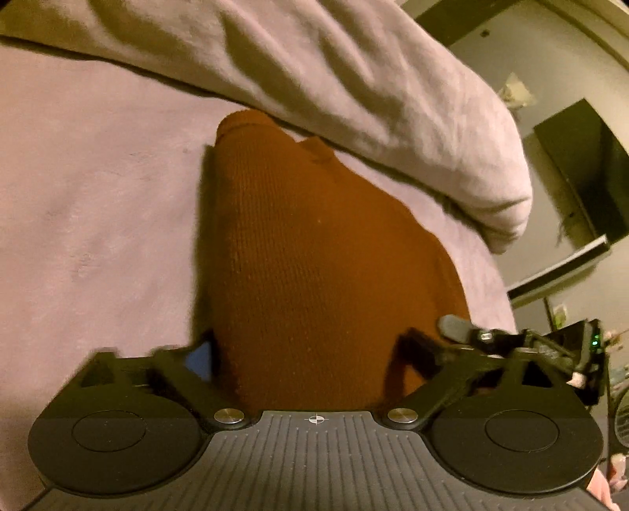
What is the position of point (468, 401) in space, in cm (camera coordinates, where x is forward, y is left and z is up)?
(6.2, -3.9, -3.6)

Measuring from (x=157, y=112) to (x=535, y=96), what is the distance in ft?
8.01

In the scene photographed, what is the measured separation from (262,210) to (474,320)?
33.9cm

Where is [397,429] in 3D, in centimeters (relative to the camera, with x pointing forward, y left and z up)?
(5.7, -1.8, -3.9)

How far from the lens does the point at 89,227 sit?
116mm

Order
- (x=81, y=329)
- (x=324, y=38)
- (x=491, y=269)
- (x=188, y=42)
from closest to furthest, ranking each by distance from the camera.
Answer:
(x=81, y=329) → (x=188, y=42) → (x=324, y=38) → (x=491, y=269)

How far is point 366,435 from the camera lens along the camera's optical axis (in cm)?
5.5

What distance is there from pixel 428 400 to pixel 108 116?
22.4cm

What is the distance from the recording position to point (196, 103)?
7.63 inches

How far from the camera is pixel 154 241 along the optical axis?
0.458ft

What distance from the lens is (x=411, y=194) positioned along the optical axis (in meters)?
0.36

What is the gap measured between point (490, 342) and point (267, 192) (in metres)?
0.19

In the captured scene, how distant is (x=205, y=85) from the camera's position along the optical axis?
0.646ft

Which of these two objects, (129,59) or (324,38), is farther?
(324,38)

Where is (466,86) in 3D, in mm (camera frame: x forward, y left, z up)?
(295, -192, 223)

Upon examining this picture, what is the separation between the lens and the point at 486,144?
0.36 meters

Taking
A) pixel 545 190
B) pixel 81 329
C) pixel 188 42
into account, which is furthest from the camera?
pixel 545 190

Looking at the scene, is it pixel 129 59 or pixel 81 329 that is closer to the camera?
pixel 81 329

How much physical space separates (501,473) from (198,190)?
19.3 centimetres

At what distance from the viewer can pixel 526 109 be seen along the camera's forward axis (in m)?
1.54

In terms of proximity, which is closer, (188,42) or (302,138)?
(188,42)

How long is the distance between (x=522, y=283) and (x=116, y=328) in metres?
1.66

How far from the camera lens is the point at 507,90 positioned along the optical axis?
4.695 feet
